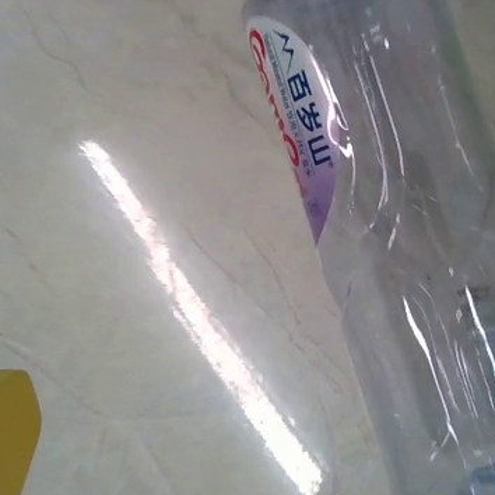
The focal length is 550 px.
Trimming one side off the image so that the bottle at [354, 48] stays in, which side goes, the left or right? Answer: Left
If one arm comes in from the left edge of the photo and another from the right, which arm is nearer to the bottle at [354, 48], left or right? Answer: Right
